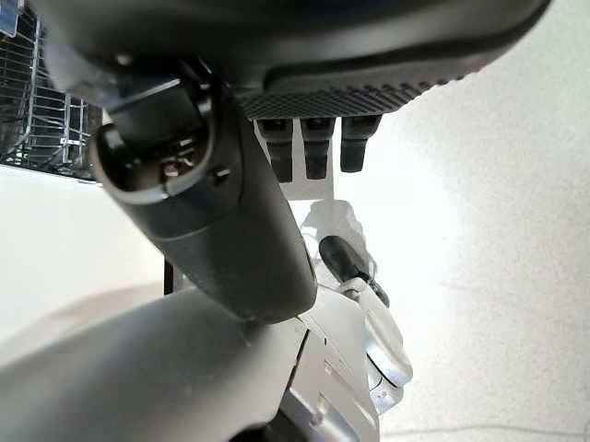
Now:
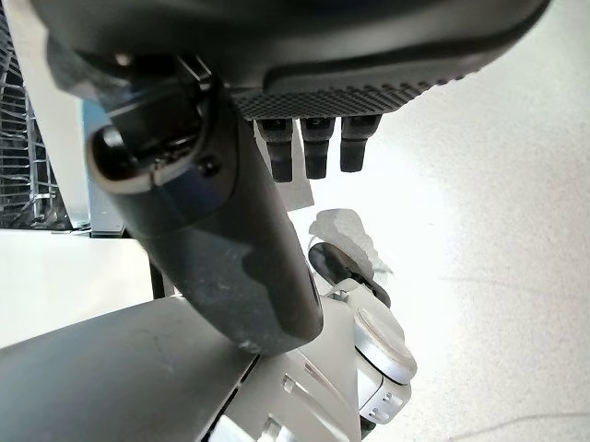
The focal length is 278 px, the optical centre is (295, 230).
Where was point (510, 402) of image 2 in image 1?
[483, 416]
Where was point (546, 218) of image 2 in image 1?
[559, 252]
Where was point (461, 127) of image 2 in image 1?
[497, 146]
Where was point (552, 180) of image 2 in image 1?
[574, 217]
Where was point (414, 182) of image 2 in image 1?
[438, 193]
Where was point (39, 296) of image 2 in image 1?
[62, 242]
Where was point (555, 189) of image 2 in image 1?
[575, 225]
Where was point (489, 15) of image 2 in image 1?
on the gripper
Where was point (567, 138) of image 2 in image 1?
out of view
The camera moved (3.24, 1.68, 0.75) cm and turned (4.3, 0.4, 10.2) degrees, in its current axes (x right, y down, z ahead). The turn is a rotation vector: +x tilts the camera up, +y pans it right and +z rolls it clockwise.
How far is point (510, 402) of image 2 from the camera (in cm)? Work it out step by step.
Match in image 1: (483, 416)
Lens distortion: small
With the camera's turn undone = (483, 416) rotated by (-4.3, -0.4, -10.2) degrees = (523, 408)
Shift in x = 523 - 510 = 13 px
Pixels from centre = 523 - 295 = 228 px
Depth = (focal length * move right - pixels from centre * move ahead) / shift = (278 * 3.24 - 228 * 0.75) / 13 = (900.72 - 171) / 13 = 729.72 / 13 = 56.1 cm
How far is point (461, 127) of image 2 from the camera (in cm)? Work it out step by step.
Match in image 1: (497, 146)
Lens distortion: small
With the camera's turn undone = (497, 146) rotated by (-4.3, -0.4, -10.2) degrees = (474, 136)
Shift in x = 474 - 461 = 13 px
Pixels from centre = 474 - 295 = 179 px
Depth = (focal length * move right - pixels from centre * move ahead) / shift = (278 * 3.24 - 179 * 0.75) / 13 = (900.72 - 134.25) / 13 = 766.47 / 13 = 59.0 cm
